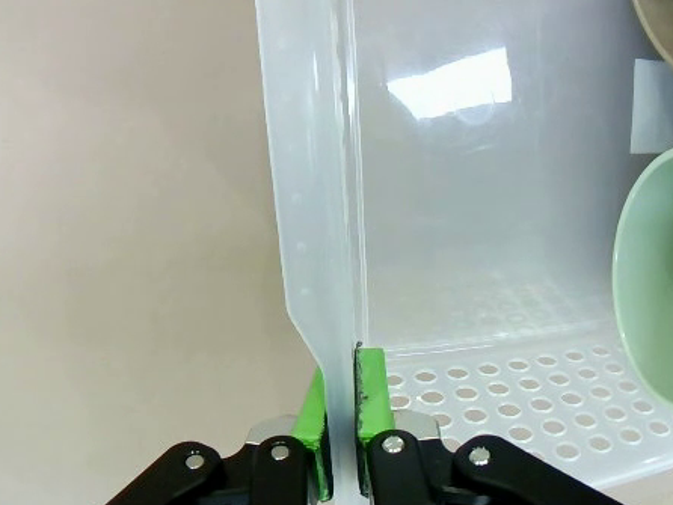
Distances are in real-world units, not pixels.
Distance, the spot at (608, 180) to the spot at (575, 174)? -> Somewhere around 0.016 metres.
Length of the straight line joining the spot at (2, 160) and the spot at (151, 177)? -> Just about 0.079 metres.
So how much further back is the spot at (151, 177) than the spot at (471, 457), then? -> That's about 0.121 metres.
